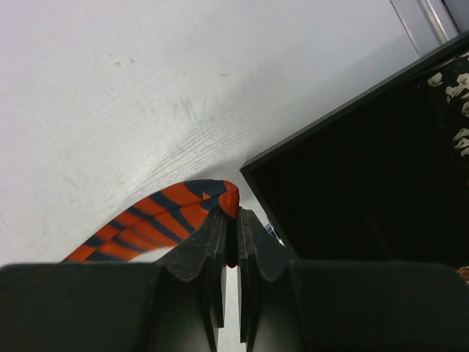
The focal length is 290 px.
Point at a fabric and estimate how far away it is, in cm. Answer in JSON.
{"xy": [166, 216], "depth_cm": 33.1}
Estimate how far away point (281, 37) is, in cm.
30.1
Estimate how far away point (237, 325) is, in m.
0.345
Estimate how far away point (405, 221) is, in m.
0.258
